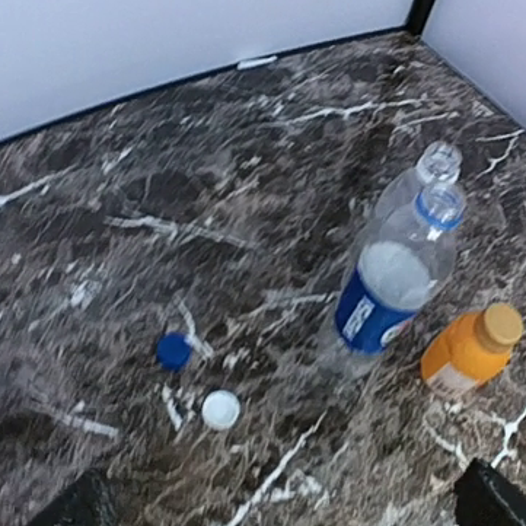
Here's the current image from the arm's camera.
Operator: The location of the labelled bottle @ [407, 257]: how do I move the white cap @ [222, 405] there, using the camera's left/right, up/down and forward/back? (in cm)
Robot: 13 centimeters to the right, 13 centimeters up and 9 centimeters back
Operator: What direction should the gripper shift laterally to get farther from the orange bottle @ [468, 354]?
Robot: left
Operator: As seen in the frame, should the orange bottle @ [468, 354] be carried up or down to reach the labelled bottle @ [407, 257]?
Robot: up
